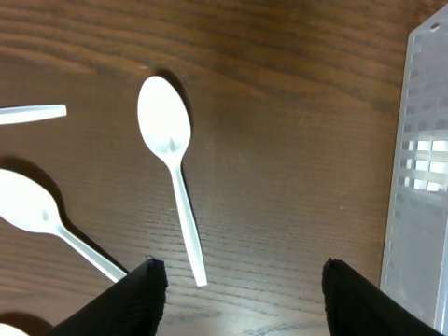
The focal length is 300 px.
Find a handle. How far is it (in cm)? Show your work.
Pixel: (184, 206)
Edges: (173, 165), (203, 284)
Span in pixels = sqrt((203 - 173)**2 + (284 - 165)**2) = 123 px
Actual span ~ 10.2 cm
Depth = focal length * actual span / span in pixels = 300 * 10.2 / 123 = 24.9 cm
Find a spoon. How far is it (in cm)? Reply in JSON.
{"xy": [162, 118], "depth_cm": 23.1}
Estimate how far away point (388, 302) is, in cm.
6.6
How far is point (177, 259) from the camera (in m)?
0.248
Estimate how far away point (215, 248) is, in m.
0.249
